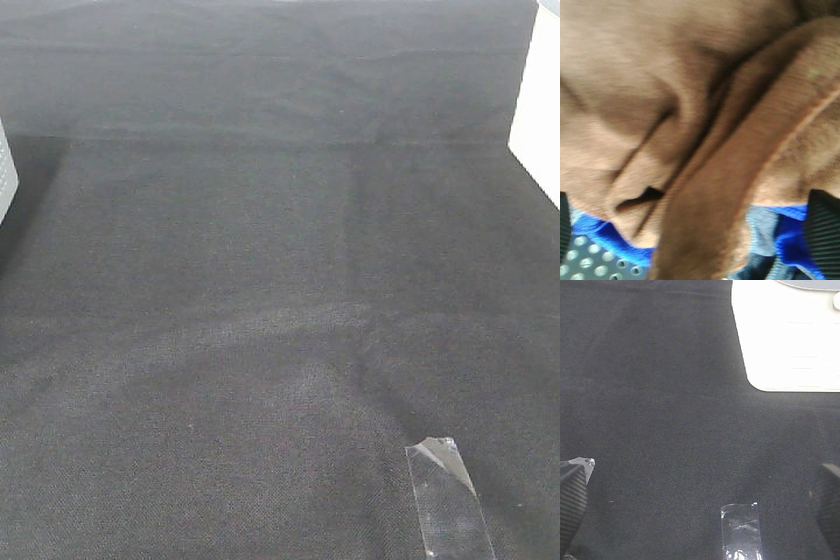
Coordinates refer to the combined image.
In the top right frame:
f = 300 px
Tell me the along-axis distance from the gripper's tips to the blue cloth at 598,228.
Around 0.063 m forward.
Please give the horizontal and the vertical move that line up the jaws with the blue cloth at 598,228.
You'd go 0.058 m to the left and 0.057 m down.
